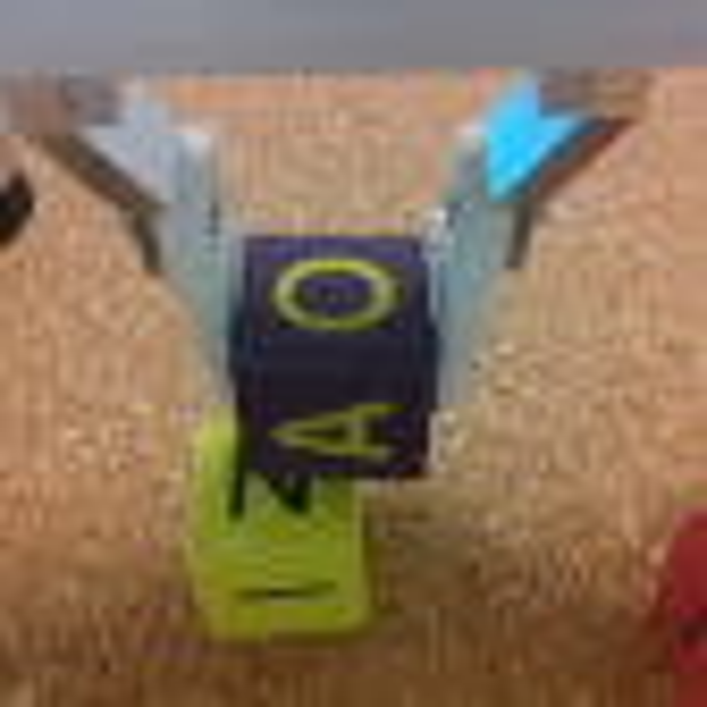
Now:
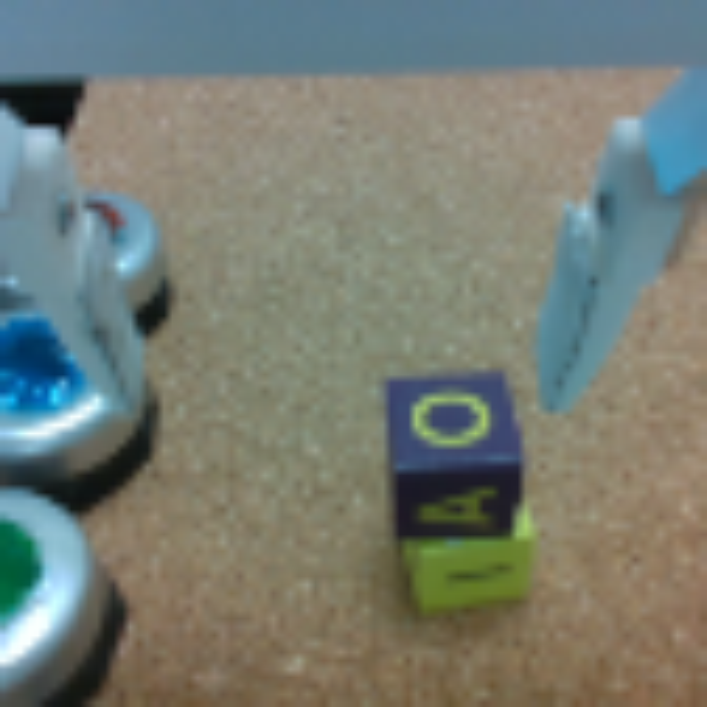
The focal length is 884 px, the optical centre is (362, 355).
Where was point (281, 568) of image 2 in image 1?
[48, 560]
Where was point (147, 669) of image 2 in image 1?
out of view
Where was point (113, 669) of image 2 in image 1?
out of view
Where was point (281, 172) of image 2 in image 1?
[212, 83]
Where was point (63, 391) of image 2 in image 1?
out of view
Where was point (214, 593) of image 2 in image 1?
out of view
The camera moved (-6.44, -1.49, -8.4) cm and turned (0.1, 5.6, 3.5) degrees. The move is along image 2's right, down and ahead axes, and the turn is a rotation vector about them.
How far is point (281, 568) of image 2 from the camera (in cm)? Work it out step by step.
Match in image 1: (48, 560)
Lens distortion: small
With the camera's turn undone = (48, 560) rotated by (-0.1, -5.6, -3.5) degrees = (-39, 592)
Parallax in x = -39 - 281 = -320 px
Pixels from centre = -39 - 362 = -401 px
Depth = (focal length × move right - pixels from centre × move ahead) / parallax = (884 × (-6.44) - (-401) × (-8.4)) / (-320) = (-5692.96 - 3368.4) / (-320) = -9061.36 / (-320) = 28.3 cm
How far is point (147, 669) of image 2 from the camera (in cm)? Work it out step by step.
Match in image 1: out of view, so can't triangulate
Depth by eye ≈ 26.1 cm
